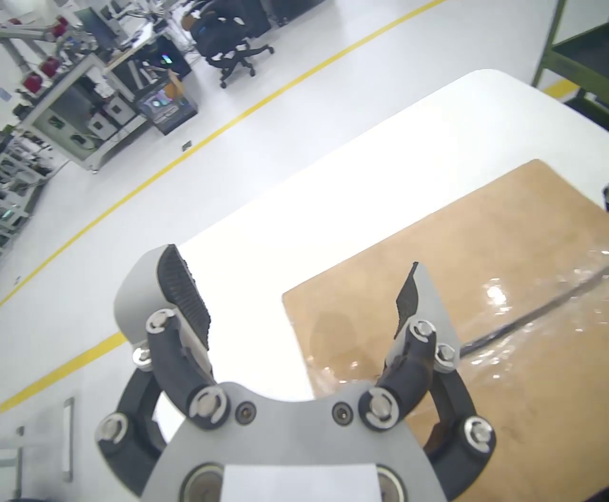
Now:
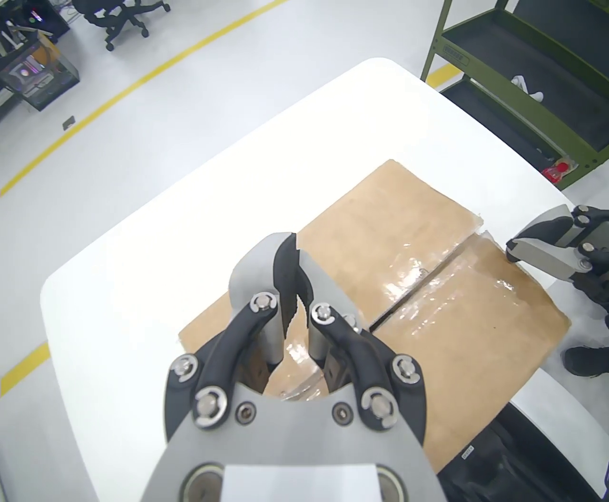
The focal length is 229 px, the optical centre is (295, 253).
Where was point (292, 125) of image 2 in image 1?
[392, 134]
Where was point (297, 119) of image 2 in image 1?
[398, 128]
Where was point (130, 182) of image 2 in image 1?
[229, 195]
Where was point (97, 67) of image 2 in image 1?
[212, 102]
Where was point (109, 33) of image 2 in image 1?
[223, 73]
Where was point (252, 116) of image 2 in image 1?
[341, 138]
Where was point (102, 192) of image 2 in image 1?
[206, 202]
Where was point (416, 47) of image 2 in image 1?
[520, 65]
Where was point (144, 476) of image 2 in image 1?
hidden
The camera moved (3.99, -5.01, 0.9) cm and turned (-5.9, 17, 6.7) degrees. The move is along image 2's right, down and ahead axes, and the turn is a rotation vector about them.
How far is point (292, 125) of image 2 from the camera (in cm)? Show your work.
Match in image 1: (392, 134)
Lens distortion: small
Without the rotation = (392, 134) rotated by (5.9, -17, -6.7) degrees = (307, 105)
Shift in y = 105 - 125 = -20 px
Pixels from centre = 105 - 253 = -148 px
Depth = (focal length * move down - pixels from centre * move ahead) / shift = (229 * (-5.01) - (-148) * 0.9) / (-20) = (-1147.29 - (-133.2)) / (-20) = -1014.09 / (-20) = 50.7 cm
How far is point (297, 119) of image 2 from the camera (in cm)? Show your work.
Match in image 1: (398, 128)
Lens distortion: small
Without the rotation = (398, 128) rotated by (5.9, -17, -6.7) degrees = (312, 99)
Shift in y = 99 - 119 = -20 px
Pixels from centre = 99 - 253 = -154 px
Depth = (focal length * move down - pixels from centre * move ahead) / shift = (229 * (-5.01) - (-154) * 0.9) / (-20) = (-1147.29 - (-138.6)) / (-20) = -1008.69 / (-20) = 50.4 cm
